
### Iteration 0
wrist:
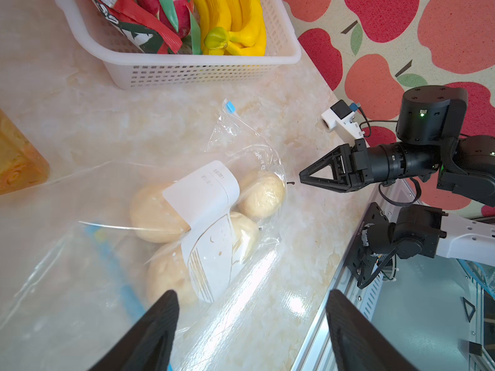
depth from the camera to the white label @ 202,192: 204 mm

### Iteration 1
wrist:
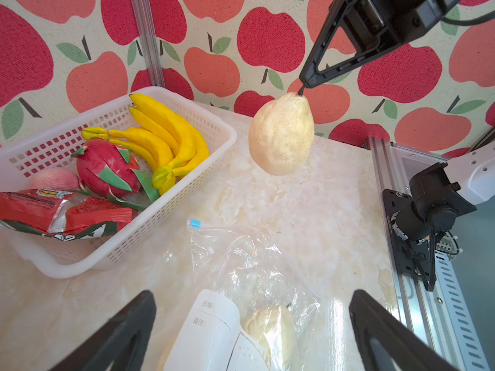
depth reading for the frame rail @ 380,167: 569 mm
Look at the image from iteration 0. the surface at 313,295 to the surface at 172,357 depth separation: 119 mm
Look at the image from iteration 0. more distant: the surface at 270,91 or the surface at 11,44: The surface at 270,91

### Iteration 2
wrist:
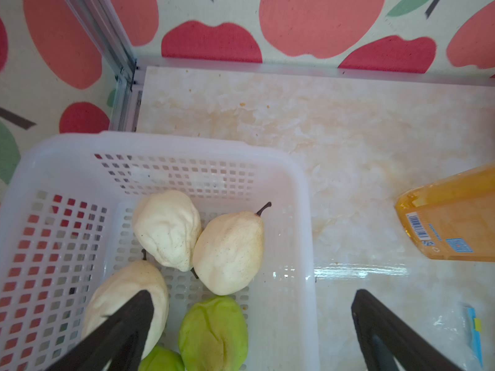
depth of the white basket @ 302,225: 191 mm

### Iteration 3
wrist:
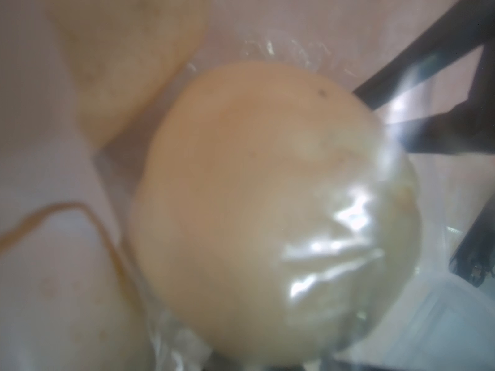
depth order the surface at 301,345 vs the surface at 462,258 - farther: The surface at 462,258
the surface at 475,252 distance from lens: 250 mm
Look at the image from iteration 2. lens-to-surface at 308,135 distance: 336 mm
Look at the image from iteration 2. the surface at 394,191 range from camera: 318 mm
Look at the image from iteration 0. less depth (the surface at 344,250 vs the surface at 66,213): The surface at 66,213
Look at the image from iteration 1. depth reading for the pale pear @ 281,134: 190 mm
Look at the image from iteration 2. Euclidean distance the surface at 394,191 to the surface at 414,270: 108 mm
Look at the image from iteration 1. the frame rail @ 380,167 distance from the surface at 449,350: 387 mm
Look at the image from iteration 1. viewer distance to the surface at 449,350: 323 mm
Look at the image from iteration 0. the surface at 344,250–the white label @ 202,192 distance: 383 mm
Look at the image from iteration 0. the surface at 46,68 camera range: 286 mm
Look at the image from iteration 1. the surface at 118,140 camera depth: 436 mm
